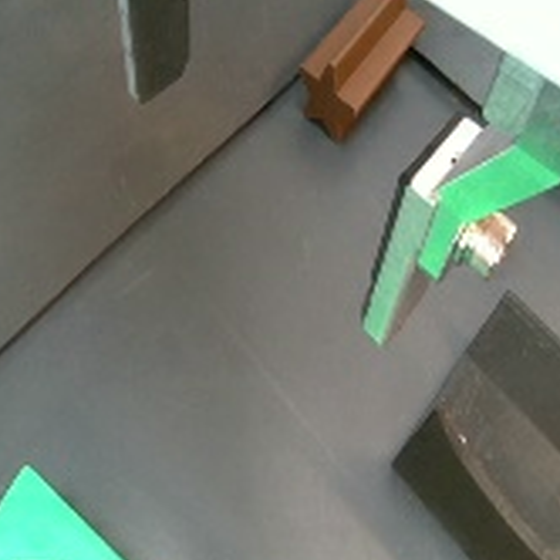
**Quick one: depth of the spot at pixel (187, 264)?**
~37.0 cm.

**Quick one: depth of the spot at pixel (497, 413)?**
~34.6 cm.

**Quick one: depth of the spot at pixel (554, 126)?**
~9.1 cm.

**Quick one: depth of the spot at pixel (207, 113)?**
~39.3 cm.

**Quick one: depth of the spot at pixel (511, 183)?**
~9.9 cm.

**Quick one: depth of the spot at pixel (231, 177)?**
~40.3 cm.

